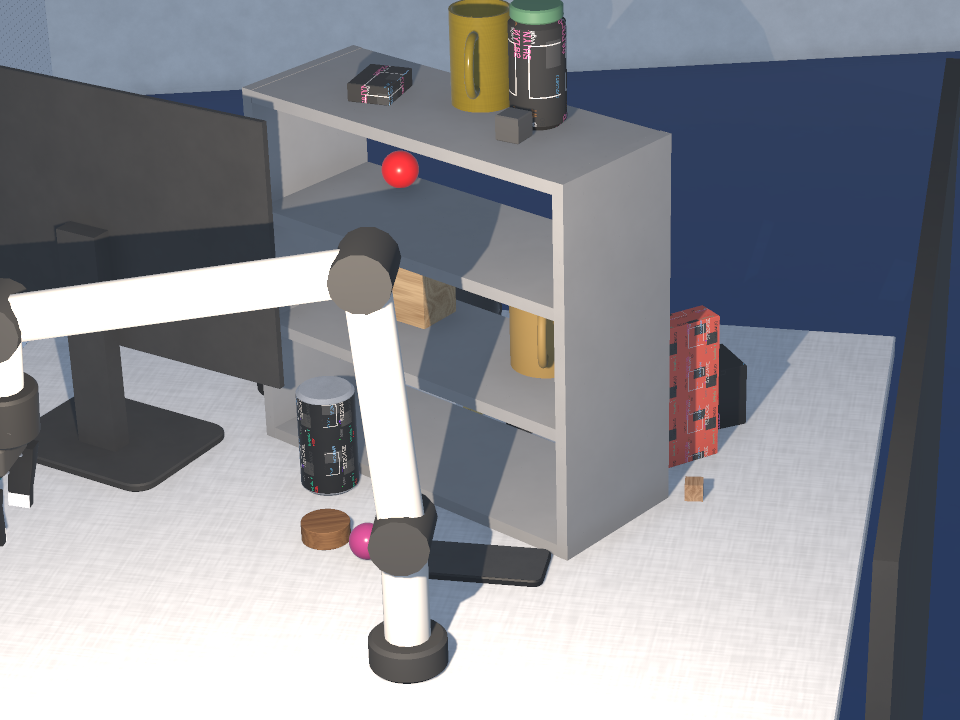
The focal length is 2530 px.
Q1. Say the depth of the cylinder at 325,529.
A1. About 9.0ft.

Q2. Please report the distance between the lens and the can at 327,435.
A2. Around 9.2ft.

Q3. What's the distance from my viewpoint to the cube at 513,125?
A3. Looks like 8.5ft.

Q4. What's the distance to the spot at 61,384 from the camera position?
A4. The camera is 10.2ft from the spot at 61,384.

Q5. Judging from the image, how far is the can at 327,435 from the spot at 223,192?
A5. About 1.0ft apart.

